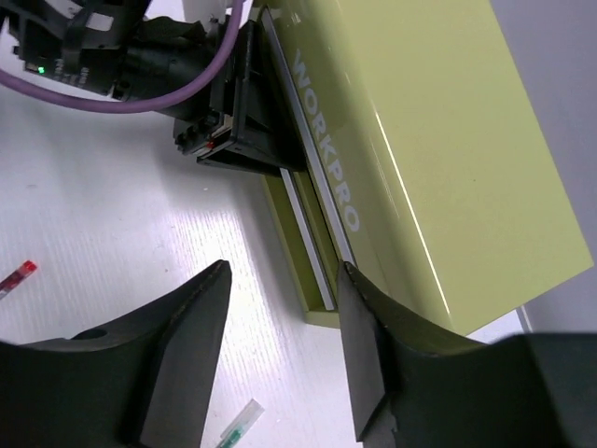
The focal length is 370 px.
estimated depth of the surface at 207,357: 11.3 cm
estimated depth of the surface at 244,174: 39.3 cm
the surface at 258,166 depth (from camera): 32.0 cm
